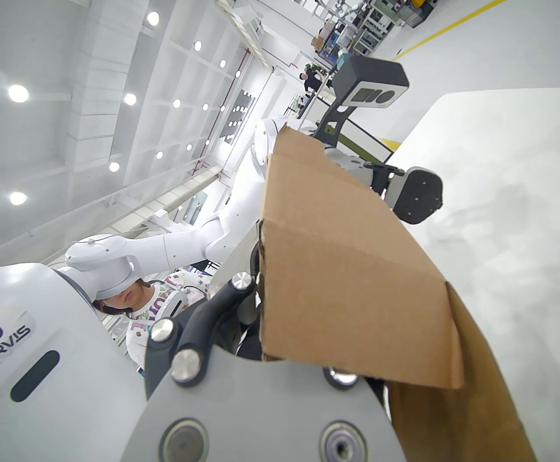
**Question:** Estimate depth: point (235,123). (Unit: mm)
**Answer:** Approximately 5621 millimeters.

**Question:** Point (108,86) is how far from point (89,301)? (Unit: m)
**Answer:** About 4.53 meters apart.

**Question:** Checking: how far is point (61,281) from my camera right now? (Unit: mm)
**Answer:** It's roughly 323 millimeters from the lens.

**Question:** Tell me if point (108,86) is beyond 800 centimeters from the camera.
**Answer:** No.

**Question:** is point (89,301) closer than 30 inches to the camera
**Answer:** Yes.

